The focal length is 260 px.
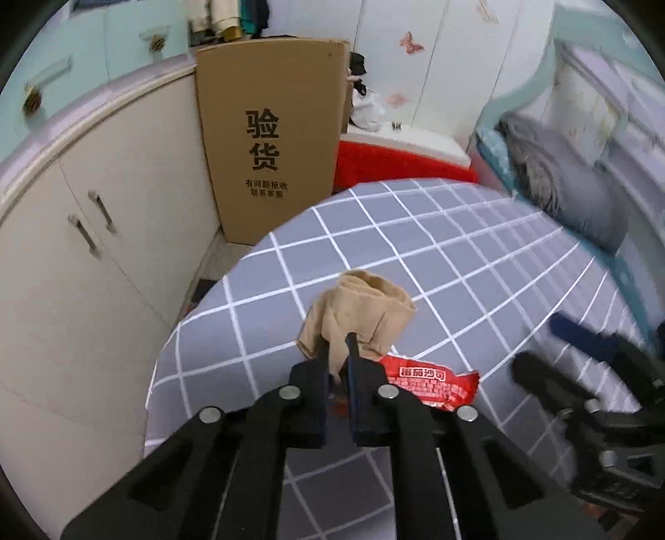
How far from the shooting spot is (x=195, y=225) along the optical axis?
81.7cm

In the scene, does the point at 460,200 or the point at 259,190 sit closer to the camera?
the point at 460,200

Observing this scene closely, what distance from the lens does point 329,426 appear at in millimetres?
107

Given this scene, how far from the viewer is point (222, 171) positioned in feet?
2.585

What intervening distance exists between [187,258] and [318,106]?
66.3cm

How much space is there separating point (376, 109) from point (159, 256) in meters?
1.094

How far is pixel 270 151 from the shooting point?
0.726m

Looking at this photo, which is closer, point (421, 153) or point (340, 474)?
point (340, 474)

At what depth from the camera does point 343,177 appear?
1.144 metres

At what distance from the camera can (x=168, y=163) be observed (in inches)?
22.20

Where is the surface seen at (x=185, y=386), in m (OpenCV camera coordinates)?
(-0.078, 0.057, 0.108)

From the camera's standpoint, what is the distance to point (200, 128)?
663 mm

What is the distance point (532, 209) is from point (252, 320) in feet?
1.175

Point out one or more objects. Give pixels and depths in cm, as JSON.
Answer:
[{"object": "crumpled beige stocking", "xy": [357, 315], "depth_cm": 11.8}, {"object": "red-sided platform", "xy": [395, 162], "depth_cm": 106.6}, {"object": "grey checked table", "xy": [457, 249], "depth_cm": 18.9}, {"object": "tall cardboard box", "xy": [270, 141], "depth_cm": 69.6}, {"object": "red sauce packet", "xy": [432, 386], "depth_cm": 11.3}]

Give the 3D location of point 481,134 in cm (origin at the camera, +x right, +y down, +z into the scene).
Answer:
(83.4, -81.4, 110.7)

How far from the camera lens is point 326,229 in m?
0.184

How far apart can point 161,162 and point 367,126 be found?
0.915m

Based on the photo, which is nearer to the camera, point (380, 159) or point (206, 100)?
point (206, 100)
